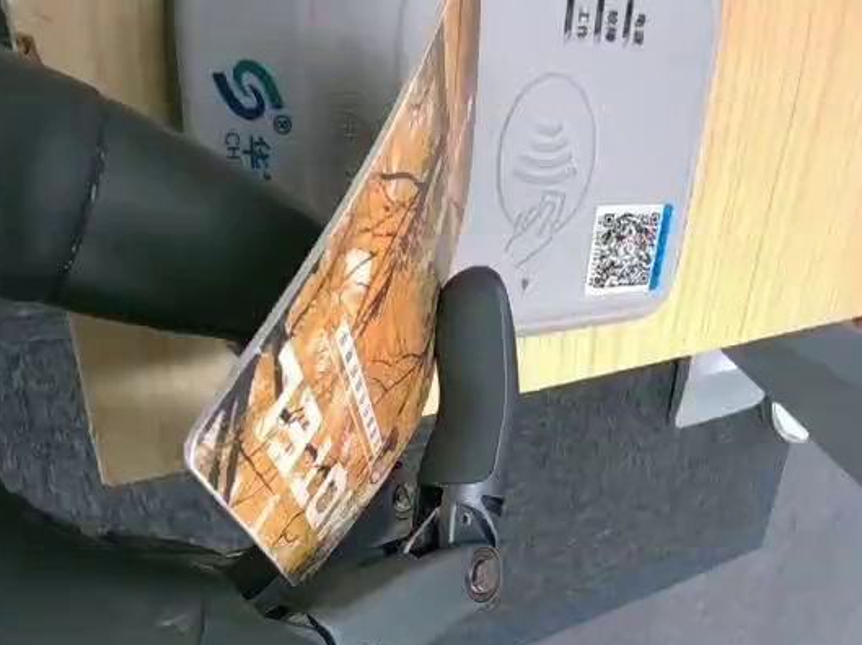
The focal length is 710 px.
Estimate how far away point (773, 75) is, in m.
0.210
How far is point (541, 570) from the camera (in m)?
1.467
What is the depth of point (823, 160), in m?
0.238
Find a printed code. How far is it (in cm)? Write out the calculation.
Position in the image: (626, 248)
Edge pixels: (621, 291), (633, 207)
Span in the image = √((633 − 621)² + (291 − 207)²) = 85 px
True span ≈ 2.0 cm
Depth = focal length × true span / span in the image = 710 × 2.0 / 85 = 16.7 cm
